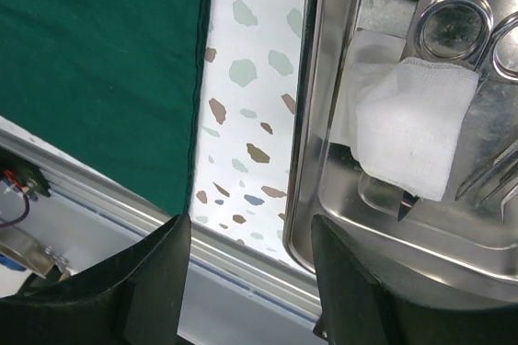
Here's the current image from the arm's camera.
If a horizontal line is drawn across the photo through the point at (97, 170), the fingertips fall below it.
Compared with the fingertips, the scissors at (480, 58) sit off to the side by 9 cm to the right.
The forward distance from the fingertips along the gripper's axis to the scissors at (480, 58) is 4 cm.
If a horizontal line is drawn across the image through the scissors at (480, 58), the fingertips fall below it.
